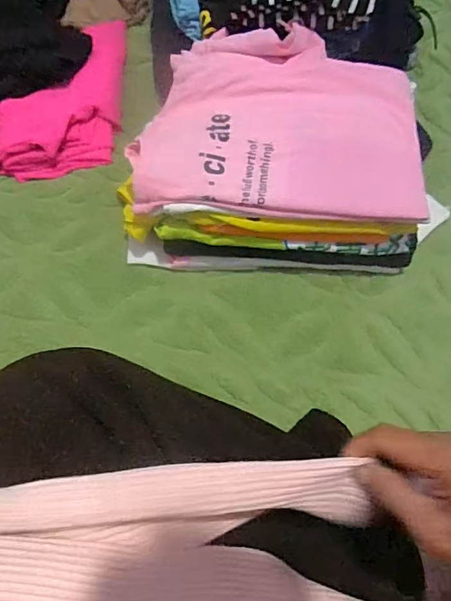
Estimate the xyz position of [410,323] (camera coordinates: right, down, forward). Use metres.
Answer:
(0.193, 0.024, 0.489)

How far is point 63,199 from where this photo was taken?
56.3cm

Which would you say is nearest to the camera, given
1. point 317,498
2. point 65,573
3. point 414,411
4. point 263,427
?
point 65,573

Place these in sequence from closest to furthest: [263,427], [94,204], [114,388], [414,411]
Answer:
[114,388] → [263,427] → [414,411] → [94,204]

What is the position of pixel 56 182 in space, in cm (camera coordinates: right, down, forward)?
(-20.9, -14.7, 58.1)

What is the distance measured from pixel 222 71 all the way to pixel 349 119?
0.141 m

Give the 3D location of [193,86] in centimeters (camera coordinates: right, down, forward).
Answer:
(-3.4, -22.7, 49.9)

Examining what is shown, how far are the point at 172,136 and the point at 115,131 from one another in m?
0.177

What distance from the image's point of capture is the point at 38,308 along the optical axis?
494 mm

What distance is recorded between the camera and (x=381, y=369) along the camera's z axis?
1.530ft

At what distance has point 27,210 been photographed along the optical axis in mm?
555

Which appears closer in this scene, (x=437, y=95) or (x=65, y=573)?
(x=65, y=573)

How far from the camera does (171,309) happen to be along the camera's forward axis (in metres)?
0.489

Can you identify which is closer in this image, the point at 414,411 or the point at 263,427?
the point at 263,427

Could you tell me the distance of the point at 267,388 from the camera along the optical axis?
459mm

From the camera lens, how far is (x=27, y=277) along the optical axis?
0.512m

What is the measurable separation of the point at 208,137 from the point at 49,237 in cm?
21.6

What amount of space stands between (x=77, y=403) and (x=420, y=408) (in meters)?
0.316

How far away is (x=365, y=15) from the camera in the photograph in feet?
1.584

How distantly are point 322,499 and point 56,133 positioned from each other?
50.3cm

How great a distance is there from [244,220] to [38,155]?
283 millimetres

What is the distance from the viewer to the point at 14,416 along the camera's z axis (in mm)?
317

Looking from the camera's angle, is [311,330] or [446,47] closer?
[311,330]
